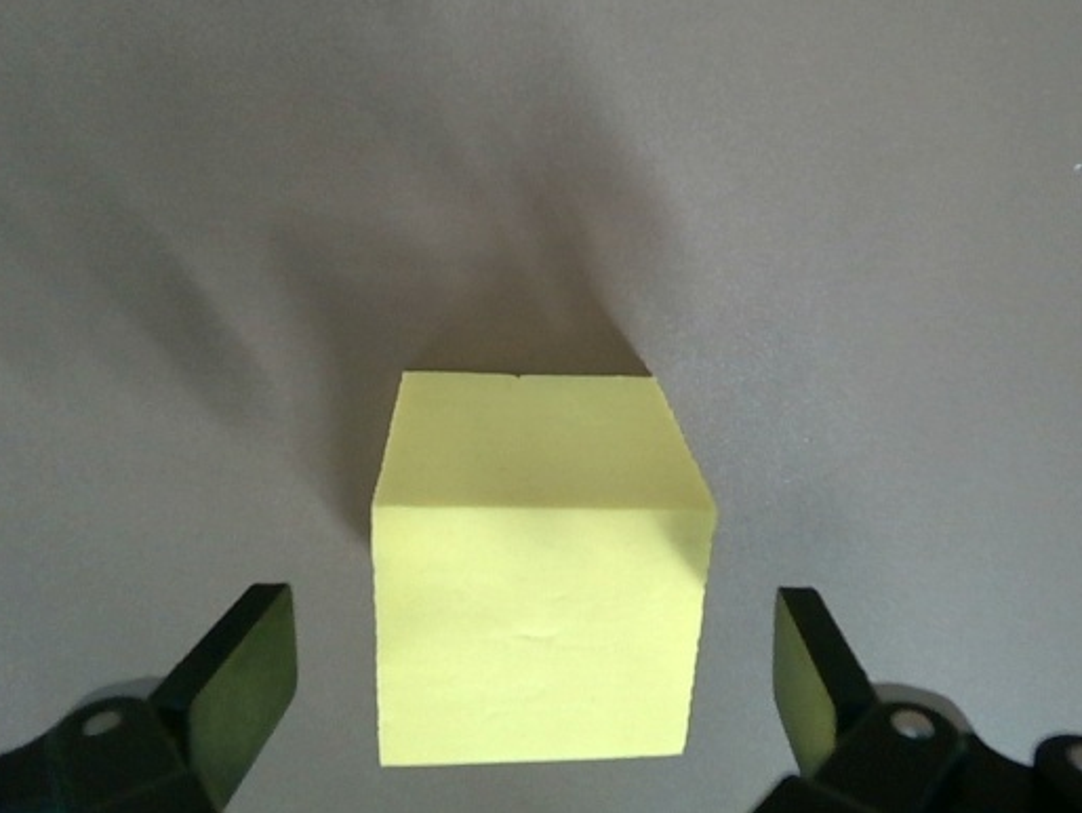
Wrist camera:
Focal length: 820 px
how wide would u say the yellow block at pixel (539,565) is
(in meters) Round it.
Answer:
About 0.06 m, judging by the image.
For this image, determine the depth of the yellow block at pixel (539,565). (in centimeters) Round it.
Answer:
It's 15 cm away.
